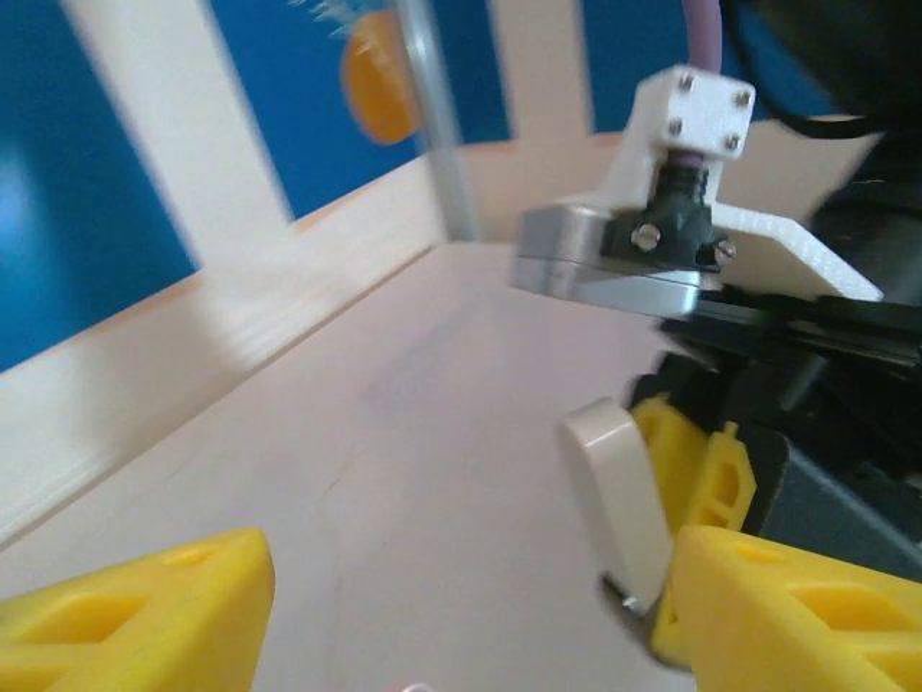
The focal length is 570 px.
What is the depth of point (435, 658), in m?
0.31
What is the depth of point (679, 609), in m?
0.09
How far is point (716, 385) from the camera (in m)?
0.18
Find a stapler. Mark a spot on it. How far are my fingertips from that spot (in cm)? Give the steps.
Where the fingertips would meet: pixel (471, 556), depth: about 9.4 cm
Stapler: pixel (617, 498), depth: about 14.5 cm
Forward = object depth - fingertip depth = 14.5 - 9.4 = 5.1 cm
Right of the fingertips: about 3.8 cm
Down from the fingertips: about 0.4 cm
Straight-line distance = sqrt(forward^2 + right^2 + down^2) = sqrt(5.1^2 + 3.8^2 + 0.4^2) = 6.4 cm
